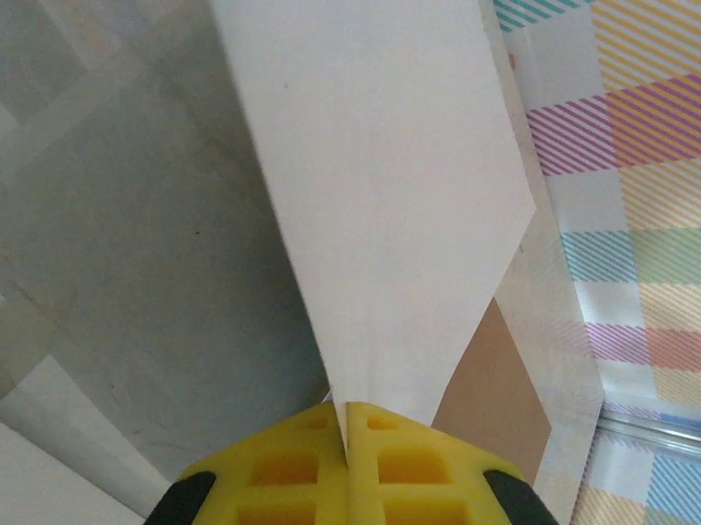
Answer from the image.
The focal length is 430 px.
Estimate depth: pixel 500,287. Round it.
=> about 0.44 m
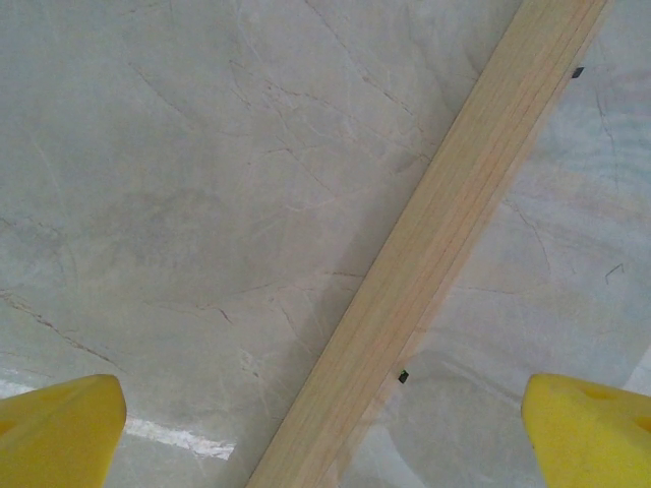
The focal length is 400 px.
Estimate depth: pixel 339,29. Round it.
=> about 0.13 m
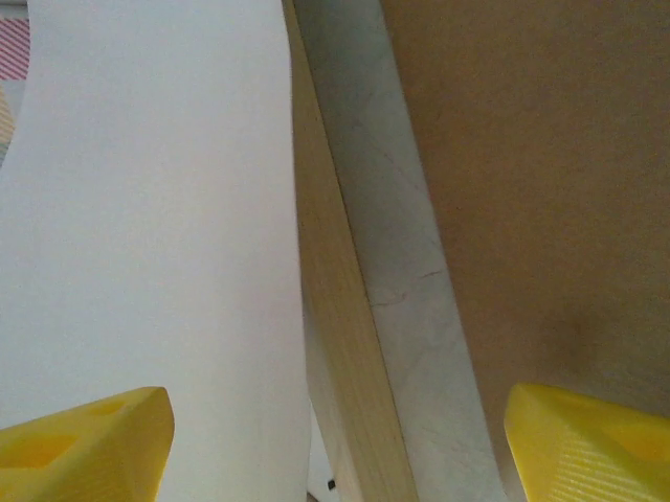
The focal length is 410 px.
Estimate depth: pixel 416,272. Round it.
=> about 0.13 m
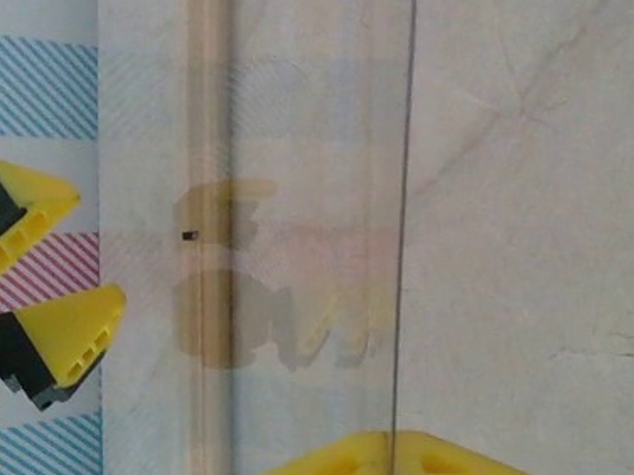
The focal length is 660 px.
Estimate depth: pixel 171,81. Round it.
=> about 0.42 m
